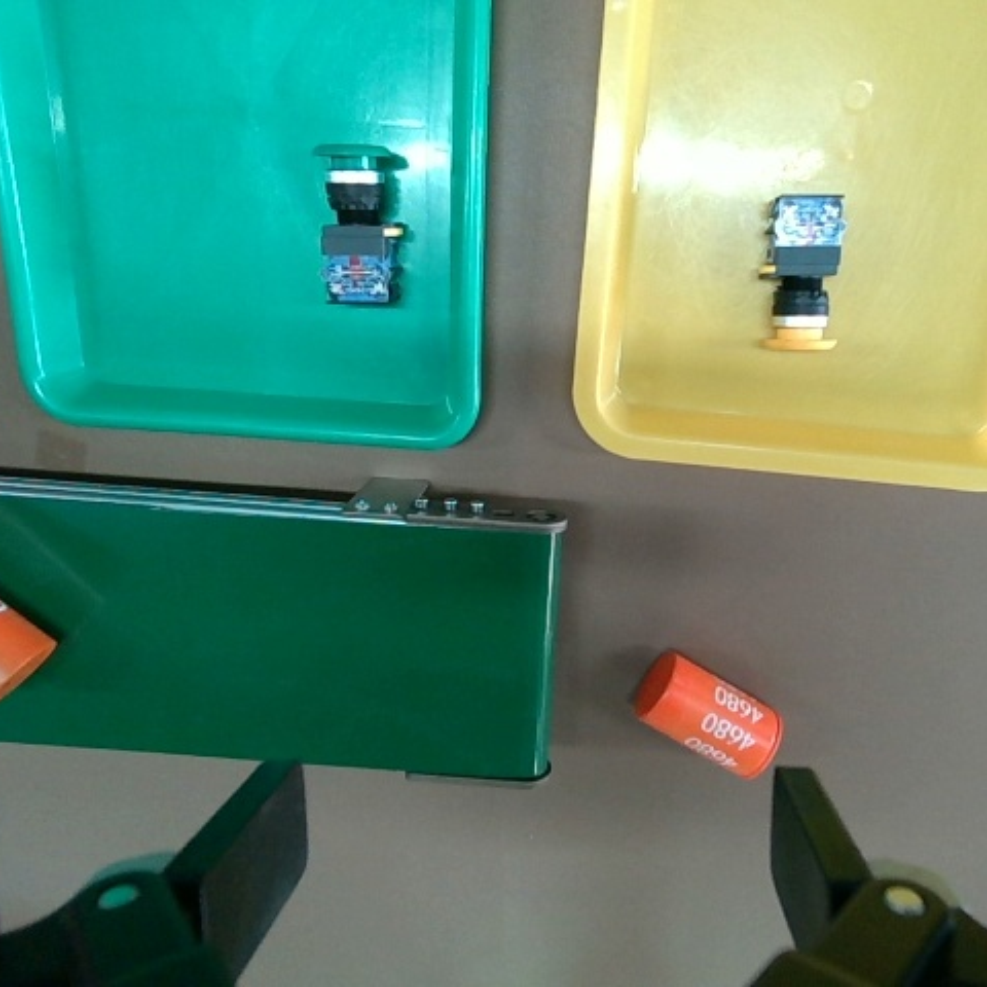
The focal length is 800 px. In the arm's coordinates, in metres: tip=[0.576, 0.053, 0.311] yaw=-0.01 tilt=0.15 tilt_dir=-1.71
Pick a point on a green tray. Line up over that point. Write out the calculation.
Green tray: pixel (157, 124)
Where the gripper would land: (586, 456)
Gap right in the image ≈ -0.225 m
Gap up in the image ≈ 0.183 m
Image right, in the arm's axes = (cos(yaw), sin(yaw)) = (cos(-0.01), sin(-0.01)) = (1.000, -0.010)
Image up, in the arm's axes = (-sin(yaw), cos(yaw)) = (0.010, 1.000)
Move = gap right × image right + gap up × image up = -0.225 × (1.000, -0.010) + 0.183 × (0.010, 1.000) = (-0.223, 0.185) m
Goal = tip + move = (0.576, 0.053) + (-0.223, 0.185) = (0.353, 0.238) m
Distance to move = √((-0.223)² + 0.185²) = 0.290 m
Already lined up (within 0.02 m)? 0.290 ≥ 0.02, so no
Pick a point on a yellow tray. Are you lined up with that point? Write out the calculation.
Yellow tray: pixel (971, 124)
Where the gripper would land: (586, 456)
Gap right in the image ≈ 0.202 m
Gap up in the image ≈ 0.177 m
Image right, in the arm's axes = (cos(yaw), sin(yaw)) = (cos(-0.01), sin(-0.01)) = (1.000, -0.010)
Image up, in the arm's axes = (-sin(yaw), cos(yaw)) = (0.010, 1.000)
Move = gap right × image right + gap up × image up = 0.202 × (1.000, -0.010) + 0.177 × (0.010, 1.000) = (0.204, 0.175) m
Goal = tip + move = (0.576, 0.053) + (0.204, 0.175) = (0.780, 0.228) m
Distance to move = √(0.204² + 0.175²) = 0.269 m
Lined up (within 0.02 m)? 0.269 ≥ 0.02, so no
